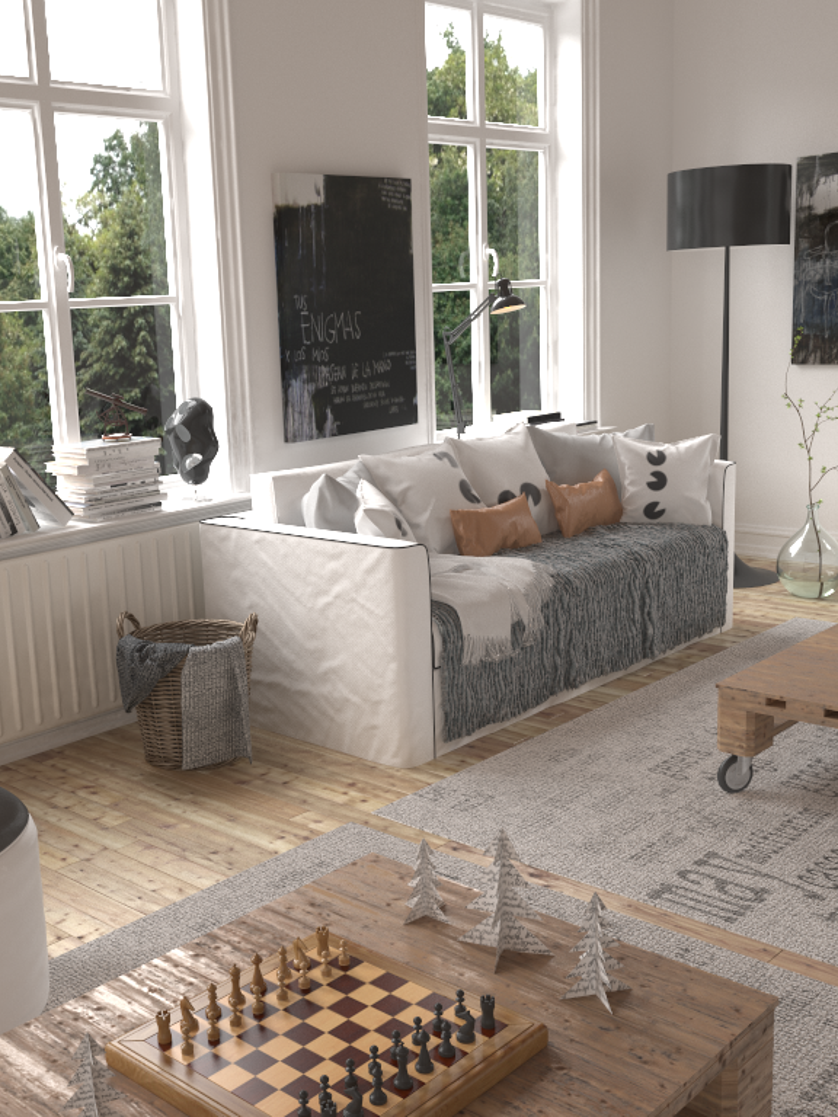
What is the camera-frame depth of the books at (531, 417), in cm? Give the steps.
Edges: (493, 419), (561, 416)
Real span across the view ≈ 29.5 cm
Apparent span = √((561 − 493)² + (419 − 416)²) = 68 px
Focal length ≈ 1290 px
Distance from the camera = focal length × real span / apparent span = 1290 × 29.5 / 68 = 559.6 cm
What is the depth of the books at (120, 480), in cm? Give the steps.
Edges: (59, 484), (158, 476)
Real span across the view ≈ 31.3 cm
Apparent span = √((158 − 59)² + (484 − 476)²) = 99 px
Distance from the camera = focal length × real span / apparent span = 1290 × 31.3 / 99 = 407.8 cm
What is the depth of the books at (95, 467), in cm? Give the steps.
Edges: (46, 469), (157, 464)
Real span across the view ≈ 35.0 cm
Apparent span = √((157 − 46)² + (469 − 464)²) = 111 px
Distance from the camera = focal length × real span / apparent span = 1290 × 35.0 / 111 = 406.8 cm
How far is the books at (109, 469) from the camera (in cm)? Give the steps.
Edges: (46, 469), (158, 468)
Real span across the view ≈ 35.5 cm
Apparent span = √((158 − 46)² + (469 − 468)²) = 112 px
Distance from the camera = focal length × real span / apparent span = 1290 × 35.5 / 112 = 408.9 cm
